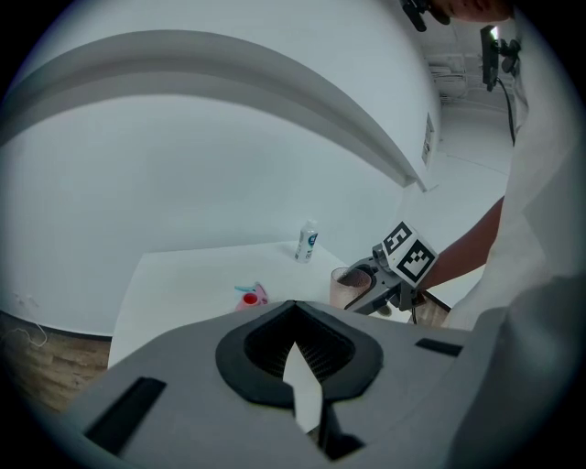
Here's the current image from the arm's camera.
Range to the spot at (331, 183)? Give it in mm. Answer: ~759 mm
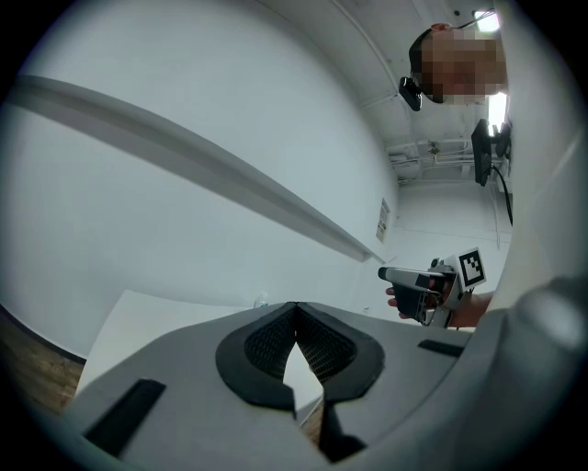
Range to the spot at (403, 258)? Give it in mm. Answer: ~1964 mm
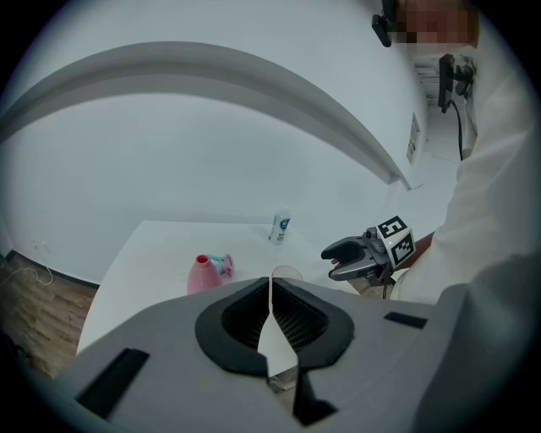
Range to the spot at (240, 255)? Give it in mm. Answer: ~453 mm
